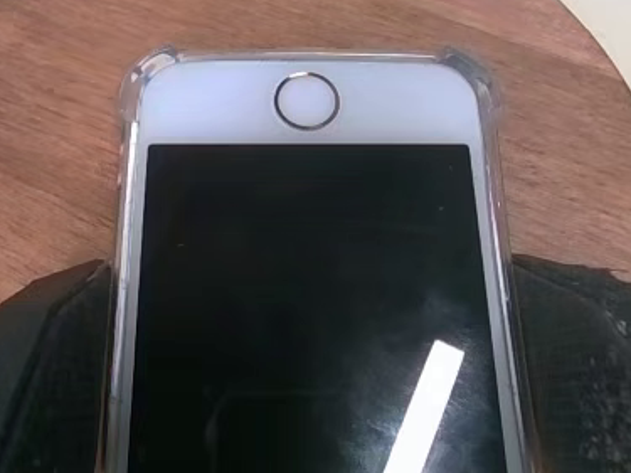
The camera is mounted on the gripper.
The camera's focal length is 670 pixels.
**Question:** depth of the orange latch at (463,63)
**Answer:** I don't see an orange latch.

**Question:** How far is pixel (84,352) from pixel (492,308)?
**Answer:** About 5.6cm apart.

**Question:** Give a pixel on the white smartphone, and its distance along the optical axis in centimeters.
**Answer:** (307,354), 9.2cm

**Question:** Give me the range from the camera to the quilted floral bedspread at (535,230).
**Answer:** I can't spot any quilted floral bedspread.

